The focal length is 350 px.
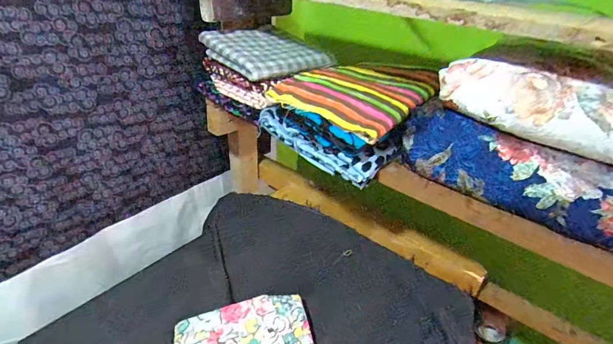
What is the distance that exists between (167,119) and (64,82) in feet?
0.636

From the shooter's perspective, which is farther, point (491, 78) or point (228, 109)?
point (228, 109)

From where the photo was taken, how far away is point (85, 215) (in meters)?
0.659

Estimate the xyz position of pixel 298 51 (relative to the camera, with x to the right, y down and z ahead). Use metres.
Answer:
(-0.014, -0.213, 0.626)

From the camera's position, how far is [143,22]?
621 mm

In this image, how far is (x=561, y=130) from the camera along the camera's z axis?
0.379m

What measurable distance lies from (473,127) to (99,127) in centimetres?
60.1

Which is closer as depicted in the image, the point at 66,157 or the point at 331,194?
the point at 66,157

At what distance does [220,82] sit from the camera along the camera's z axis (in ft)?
2.086

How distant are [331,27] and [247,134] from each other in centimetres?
36.2

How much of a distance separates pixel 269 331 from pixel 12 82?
19.80 inches

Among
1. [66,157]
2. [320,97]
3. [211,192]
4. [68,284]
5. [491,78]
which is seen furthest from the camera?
[211,192]

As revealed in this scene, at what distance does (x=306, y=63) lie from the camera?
61.9cm

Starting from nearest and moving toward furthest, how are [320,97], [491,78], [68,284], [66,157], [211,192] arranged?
[491,78] → [320,97] → [66,157] → [68,284] → [211,192]

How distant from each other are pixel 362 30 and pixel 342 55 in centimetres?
8.7

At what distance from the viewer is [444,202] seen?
46.9 centimetres

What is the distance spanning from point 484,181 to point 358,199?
342 mm

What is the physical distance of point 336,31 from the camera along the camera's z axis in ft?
2.969

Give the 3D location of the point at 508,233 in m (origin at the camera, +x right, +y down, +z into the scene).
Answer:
(0.244, 0.074, 0.429)

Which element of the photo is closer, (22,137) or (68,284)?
(22,137)

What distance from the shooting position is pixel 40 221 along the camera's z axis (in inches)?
23.69

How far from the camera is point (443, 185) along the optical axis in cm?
46.7

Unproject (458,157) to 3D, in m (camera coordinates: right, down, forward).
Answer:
(0.189, -0.018, 0.441)
